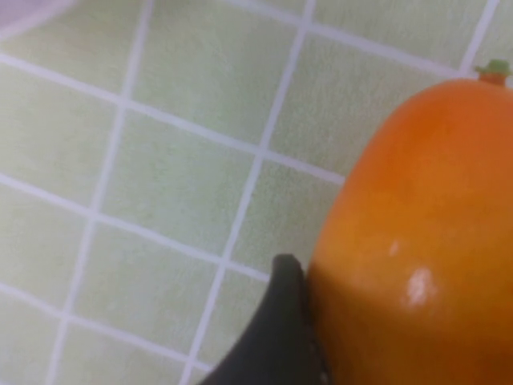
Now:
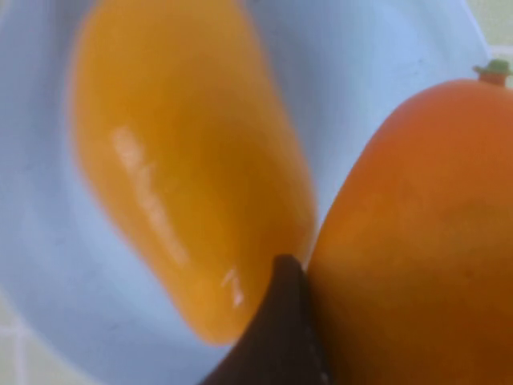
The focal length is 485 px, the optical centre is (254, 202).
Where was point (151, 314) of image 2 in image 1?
out of view
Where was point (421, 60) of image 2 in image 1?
out of view
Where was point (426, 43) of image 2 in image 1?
out of view
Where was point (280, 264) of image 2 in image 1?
on the gripper
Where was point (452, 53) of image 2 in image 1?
out of view
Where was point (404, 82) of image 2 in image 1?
out of view
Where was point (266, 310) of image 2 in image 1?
on the gripper
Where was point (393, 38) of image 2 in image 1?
out of view
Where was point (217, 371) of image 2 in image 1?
on the gripper
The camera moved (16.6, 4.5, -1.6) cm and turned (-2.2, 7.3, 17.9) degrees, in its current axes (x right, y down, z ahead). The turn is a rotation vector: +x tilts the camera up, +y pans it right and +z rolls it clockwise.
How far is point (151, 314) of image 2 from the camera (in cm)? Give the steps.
Match in image 1: out of view, so can't triangulate
Depth ≈ 21.3 cm
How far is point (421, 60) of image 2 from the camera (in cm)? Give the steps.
Match in image 1: out of view, so can't triangulate
Depth ≈ 19.6 cm
